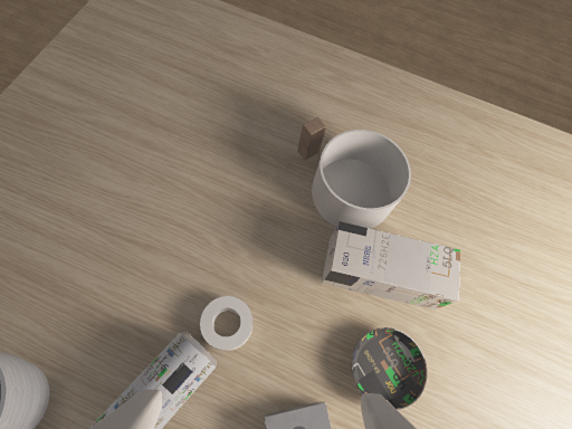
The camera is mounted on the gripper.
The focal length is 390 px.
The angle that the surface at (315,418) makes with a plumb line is 90°.
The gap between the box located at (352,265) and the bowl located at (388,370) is 3.8 cm.
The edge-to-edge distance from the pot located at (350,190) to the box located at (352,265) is 1.7 cm.
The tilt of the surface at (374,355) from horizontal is 0°.
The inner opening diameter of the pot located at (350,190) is 10.7 cm.
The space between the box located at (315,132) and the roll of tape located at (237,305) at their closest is 21.5 cm.
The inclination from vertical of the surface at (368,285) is 0°.
